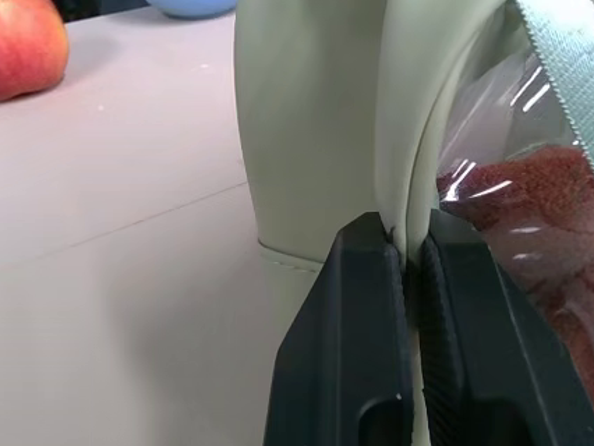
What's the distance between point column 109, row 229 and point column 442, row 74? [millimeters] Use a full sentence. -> The 3D distance between point column 109, row 229 and point column 442, row 74 comes to 253 millimeters.
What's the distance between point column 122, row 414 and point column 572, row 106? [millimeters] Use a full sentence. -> The 3D distance between point column 122, row 414 and point column 572, row 106 comes to 179 millimeters.
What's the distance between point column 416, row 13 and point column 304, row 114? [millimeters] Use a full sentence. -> The 3D distance between point column 416, row 13 and point column 304, row 114 comes to 41 millimeters.
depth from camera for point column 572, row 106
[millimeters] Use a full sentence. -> The camera is separated from point column 572, row 106 by 91 millimeters.
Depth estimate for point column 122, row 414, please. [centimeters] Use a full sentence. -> Looking through the camera, point column 122, row 414 is about 20.3 centimeters away.
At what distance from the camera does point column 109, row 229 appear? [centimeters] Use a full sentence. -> From where the picture was taken, point column 109, row 229 is about 29.9 centimeters away.
